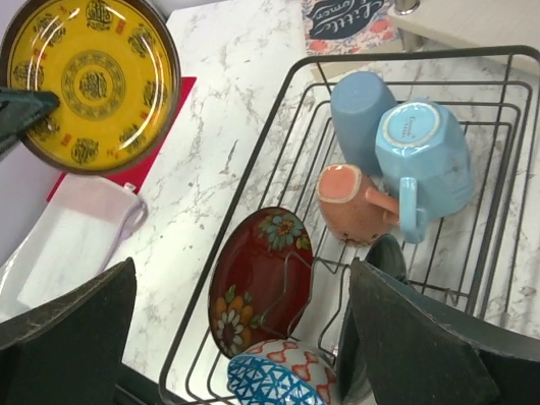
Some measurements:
Input: Spatially speaking, is the gripper on the right-hand side of the salmon-pink mug? Write 1 for yes and 0 for no.
Output: 0
Input: Is the Euclidean distance from the gripper fingertips to the light-blue cup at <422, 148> greater than 56 cm? Write 1 for yes and 0 for no.
Output: 0
Input: Of the yellowish plate at <87, 42> and the dish rack at <463, 266>, which is farther away from the fingertips on the gripper?
Output: The dish rack.
